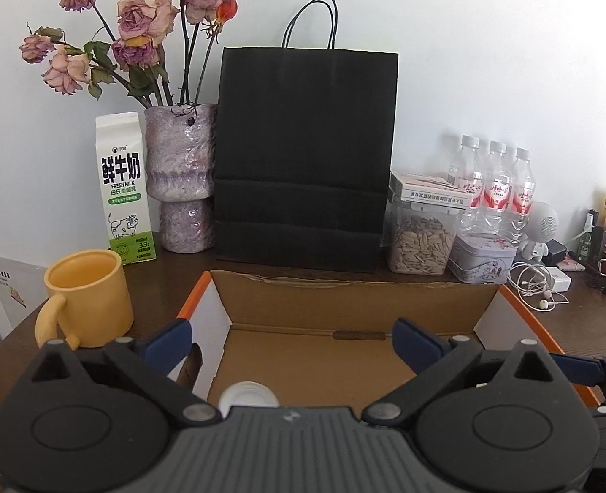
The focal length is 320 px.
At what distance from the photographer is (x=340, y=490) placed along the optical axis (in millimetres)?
39

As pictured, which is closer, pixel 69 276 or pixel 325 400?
pixel 325 400

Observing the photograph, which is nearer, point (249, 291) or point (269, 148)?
point (249, 291)

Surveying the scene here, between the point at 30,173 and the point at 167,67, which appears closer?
the point at 167,67

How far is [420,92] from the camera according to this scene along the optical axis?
1.546 ft

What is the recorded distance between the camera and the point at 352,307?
316 mm

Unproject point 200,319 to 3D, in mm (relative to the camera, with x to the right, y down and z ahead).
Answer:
(-89, 64, 258)

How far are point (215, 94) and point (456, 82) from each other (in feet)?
1.40

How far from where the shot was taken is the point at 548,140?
0.47 m

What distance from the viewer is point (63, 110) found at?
0.50 m

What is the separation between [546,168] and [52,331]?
0.82 metres

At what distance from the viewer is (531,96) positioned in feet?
1.46

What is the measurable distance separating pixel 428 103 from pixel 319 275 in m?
0.35

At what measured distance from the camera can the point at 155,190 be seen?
437mm

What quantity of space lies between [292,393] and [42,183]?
2.488ft

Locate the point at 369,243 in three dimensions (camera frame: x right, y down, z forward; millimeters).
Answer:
(98, -4, 458)

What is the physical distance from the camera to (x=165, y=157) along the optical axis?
41.5cm

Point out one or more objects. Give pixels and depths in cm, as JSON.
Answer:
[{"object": "yellow mug", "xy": [88, 299], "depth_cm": 24.8}, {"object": "milk carton", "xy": [126, 189], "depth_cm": 40.0}, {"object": "black paper bag", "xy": [303, 151], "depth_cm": 42.3}, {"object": "open cardboard box", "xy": [354, 299], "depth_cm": 31.2}]
